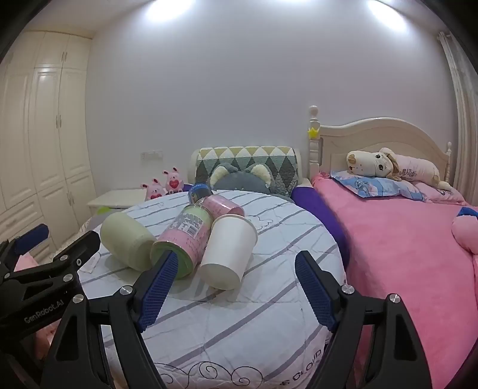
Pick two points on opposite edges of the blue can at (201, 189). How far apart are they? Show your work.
Actual span ≈ 5.7 cm
Edge pixels: (188, 197), (209, 186)
Span in the image = sqrt((209 - 188)^2 + (197 - 186)^2) = 24 px
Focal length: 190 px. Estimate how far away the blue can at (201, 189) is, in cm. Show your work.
Distance from the camera = focal length * actual span / span in the image = 190 * 5.7 / 24 = 45.1 cm
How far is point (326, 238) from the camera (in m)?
0.31
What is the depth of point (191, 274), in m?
0.25
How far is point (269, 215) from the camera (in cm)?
40.9
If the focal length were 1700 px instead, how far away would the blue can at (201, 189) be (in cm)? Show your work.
Distance from the camera = focal length * actual span / span in the image = 1700 * 5.7 / 24 = 403.8 cm
